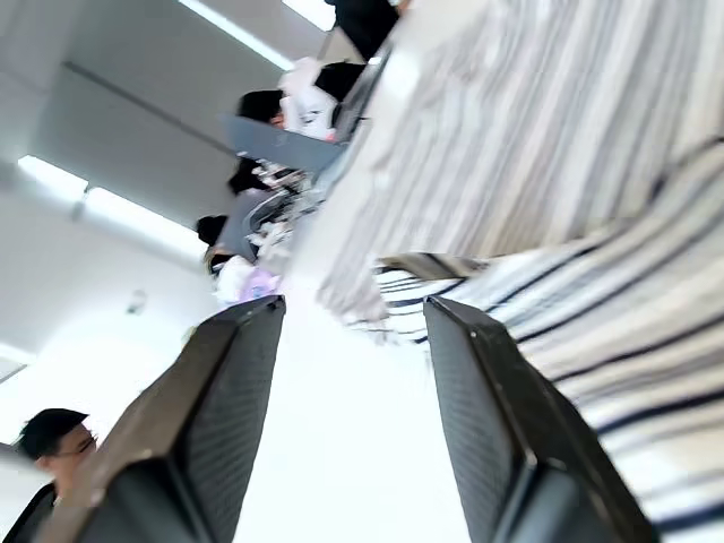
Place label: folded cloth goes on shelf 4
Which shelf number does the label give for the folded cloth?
The label says the folded cloth goes on shelf 4.
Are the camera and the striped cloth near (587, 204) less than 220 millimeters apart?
yes
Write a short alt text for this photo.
A gripper reaches toward striped fabric on a white surface in a brightly lit room with people in the background.
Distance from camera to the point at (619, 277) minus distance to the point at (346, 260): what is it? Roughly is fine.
about -278 millimeters
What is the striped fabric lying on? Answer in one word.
Table
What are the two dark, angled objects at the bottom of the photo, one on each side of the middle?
Gripper fingers
